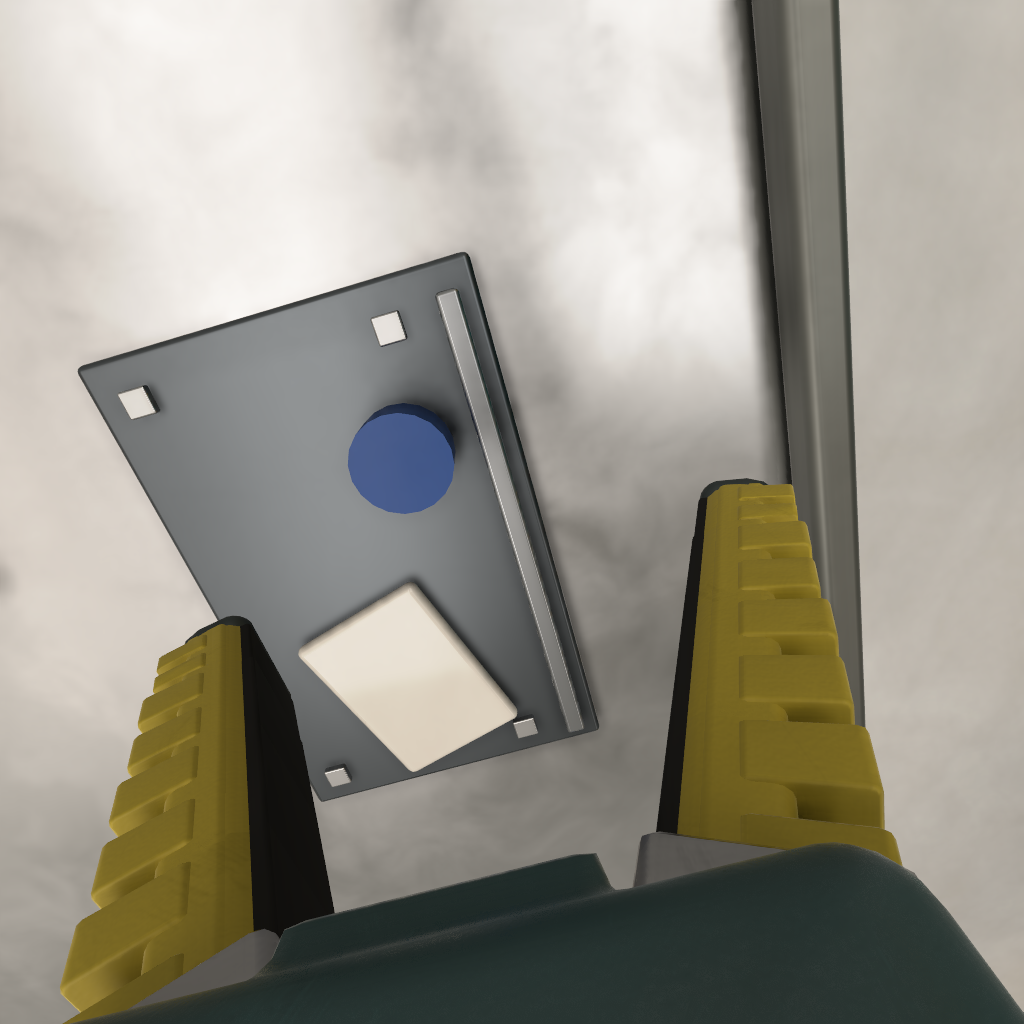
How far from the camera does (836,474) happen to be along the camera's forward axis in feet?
0.85

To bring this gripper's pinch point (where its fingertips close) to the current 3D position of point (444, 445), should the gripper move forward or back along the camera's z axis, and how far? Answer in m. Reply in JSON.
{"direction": "forward", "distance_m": 0.097}

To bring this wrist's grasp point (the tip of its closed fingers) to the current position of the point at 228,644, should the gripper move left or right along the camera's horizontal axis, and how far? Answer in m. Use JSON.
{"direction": "left", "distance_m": 0.054}

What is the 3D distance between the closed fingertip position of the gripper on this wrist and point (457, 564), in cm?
14.2

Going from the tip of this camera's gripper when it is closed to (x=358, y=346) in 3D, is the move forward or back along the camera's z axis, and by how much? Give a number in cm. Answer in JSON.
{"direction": "forward", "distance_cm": 9.9}

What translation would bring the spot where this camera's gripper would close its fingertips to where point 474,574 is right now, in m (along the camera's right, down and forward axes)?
(-0.012, 0.010, 0.143)

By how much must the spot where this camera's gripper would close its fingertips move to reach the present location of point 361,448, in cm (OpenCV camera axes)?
(-5.5, -4.8, 9.5)

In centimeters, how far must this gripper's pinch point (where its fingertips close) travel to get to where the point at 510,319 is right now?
15.1

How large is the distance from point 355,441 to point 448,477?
41 millimetres

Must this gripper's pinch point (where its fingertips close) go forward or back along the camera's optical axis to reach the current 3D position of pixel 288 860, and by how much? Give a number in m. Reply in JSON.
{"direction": "back", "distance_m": 0.060}

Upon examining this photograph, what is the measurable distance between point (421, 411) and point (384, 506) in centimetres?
4.3

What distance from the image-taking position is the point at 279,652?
0.29 metres

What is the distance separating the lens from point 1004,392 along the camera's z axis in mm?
1173

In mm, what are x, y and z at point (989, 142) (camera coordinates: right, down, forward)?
(835, -646, 997)

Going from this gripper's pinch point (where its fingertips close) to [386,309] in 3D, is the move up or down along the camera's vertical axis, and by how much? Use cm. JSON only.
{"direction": "up", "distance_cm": 10.4}

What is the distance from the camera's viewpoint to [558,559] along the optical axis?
11.55 inches

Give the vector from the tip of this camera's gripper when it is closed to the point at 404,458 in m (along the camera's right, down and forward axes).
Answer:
(-0.038, -0.044, 0.098)

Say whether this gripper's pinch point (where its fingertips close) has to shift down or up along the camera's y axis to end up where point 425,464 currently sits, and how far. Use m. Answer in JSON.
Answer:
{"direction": "up", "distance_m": 0.041}

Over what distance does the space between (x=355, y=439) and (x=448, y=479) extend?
4.1 cm

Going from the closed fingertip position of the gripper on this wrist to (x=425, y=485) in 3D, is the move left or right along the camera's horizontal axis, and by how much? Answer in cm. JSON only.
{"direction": "left", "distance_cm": 3.0}
